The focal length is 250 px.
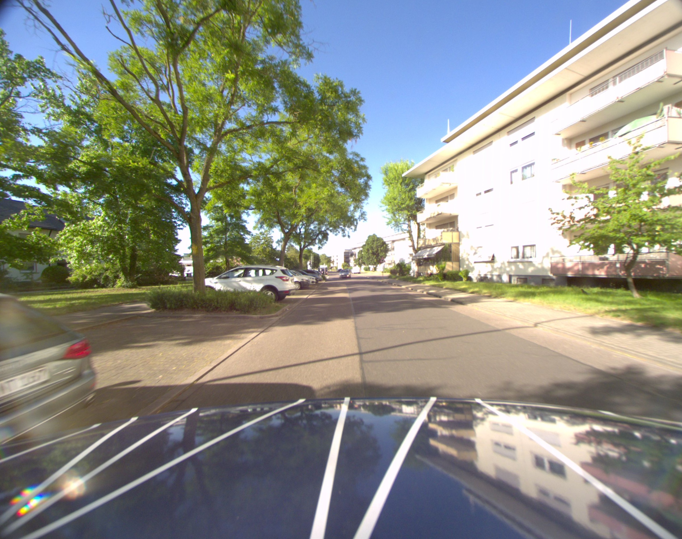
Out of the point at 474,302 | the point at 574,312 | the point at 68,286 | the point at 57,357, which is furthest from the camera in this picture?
the point at 68,286

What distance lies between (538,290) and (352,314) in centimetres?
1099

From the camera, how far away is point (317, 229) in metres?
34.8

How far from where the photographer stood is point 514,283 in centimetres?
1610

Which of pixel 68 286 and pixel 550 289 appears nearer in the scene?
pixel 550 289

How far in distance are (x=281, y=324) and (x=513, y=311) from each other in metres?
7.88

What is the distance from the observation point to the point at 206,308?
854 centimetres

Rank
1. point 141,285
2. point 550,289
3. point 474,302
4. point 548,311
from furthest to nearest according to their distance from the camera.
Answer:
point 141,285, point 550,289, point 474,302, point 548,311

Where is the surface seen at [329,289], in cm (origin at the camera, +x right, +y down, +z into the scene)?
(-89, 157, 2031)

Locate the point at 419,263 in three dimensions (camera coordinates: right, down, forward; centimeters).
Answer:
(845, -63, 2703)

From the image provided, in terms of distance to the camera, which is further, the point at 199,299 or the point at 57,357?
the point at 199,299

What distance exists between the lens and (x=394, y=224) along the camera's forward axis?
1186 inches

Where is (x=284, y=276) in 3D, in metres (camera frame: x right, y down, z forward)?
(-2.45, 0.29, 11.30)

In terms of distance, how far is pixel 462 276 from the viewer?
20.5 metres

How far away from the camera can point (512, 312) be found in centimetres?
856

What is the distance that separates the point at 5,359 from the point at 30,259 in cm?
1817

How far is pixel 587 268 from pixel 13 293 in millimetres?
34529

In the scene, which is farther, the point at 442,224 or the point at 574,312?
the point at 442,224

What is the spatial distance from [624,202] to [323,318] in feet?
36.2

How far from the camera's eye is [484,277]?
68.1 ft

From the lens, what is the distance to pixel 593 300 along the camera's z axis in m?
8.89

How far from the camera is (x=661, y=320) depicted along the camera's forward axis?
6.06m

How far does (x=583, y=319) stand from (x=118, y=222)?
994 inches
